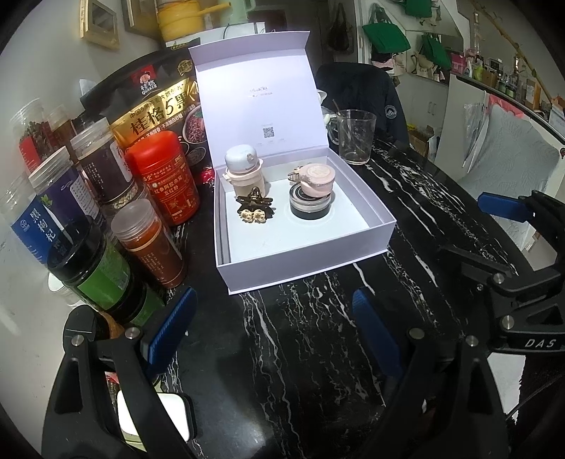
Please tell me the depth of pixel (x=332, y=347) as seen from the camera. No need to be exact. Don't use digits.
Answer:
twenty centimetres
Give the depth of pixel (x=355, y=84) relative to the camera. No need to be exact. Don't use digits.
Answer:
sixty-four centimetres
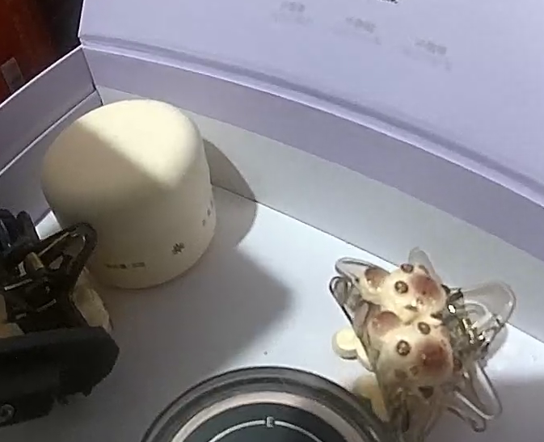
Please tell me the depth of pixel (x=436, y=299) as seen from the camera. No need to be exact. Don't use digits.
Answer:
twelve centimetres
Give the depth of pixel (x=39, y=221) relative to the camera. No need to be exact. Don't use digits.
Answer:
nineteen centimetres
